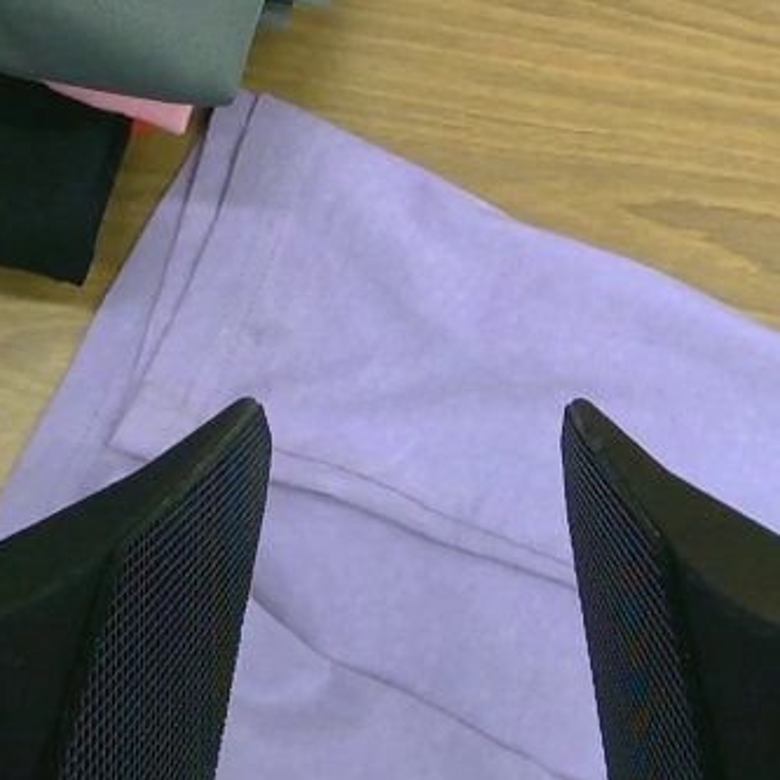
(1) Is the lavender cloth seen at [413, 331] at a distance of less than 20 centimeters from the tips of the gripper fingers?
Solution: Yes
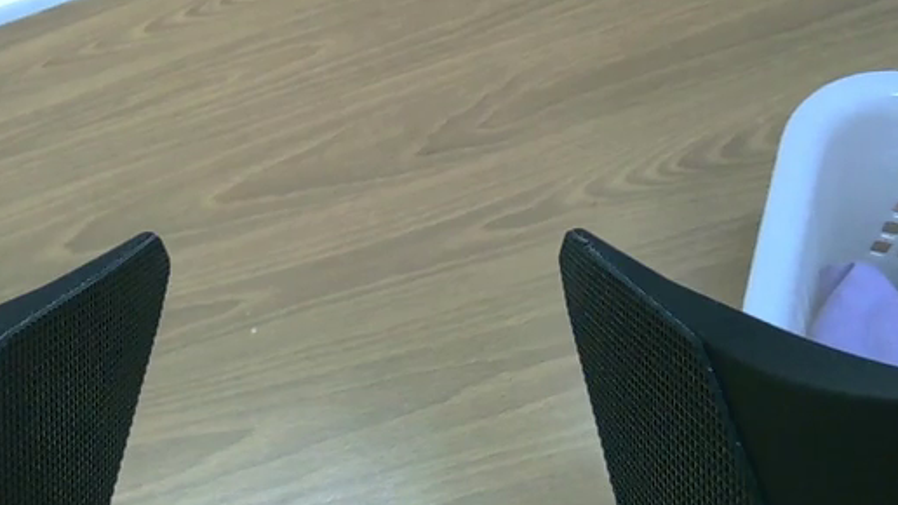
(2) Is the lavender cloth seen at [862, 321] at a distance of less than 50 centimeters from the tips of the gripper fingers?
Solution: Yes
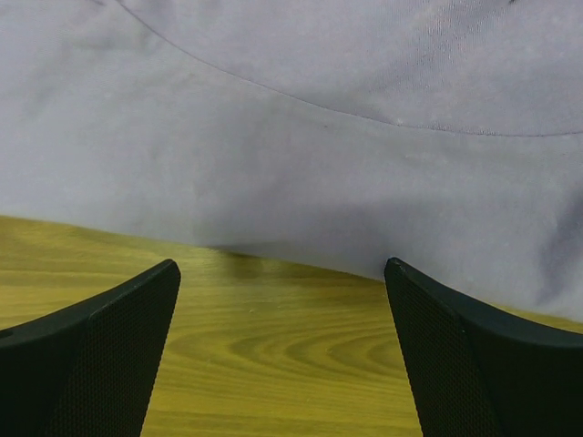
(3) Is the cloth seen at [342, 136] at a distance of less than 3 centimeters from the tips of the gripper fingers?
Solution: No
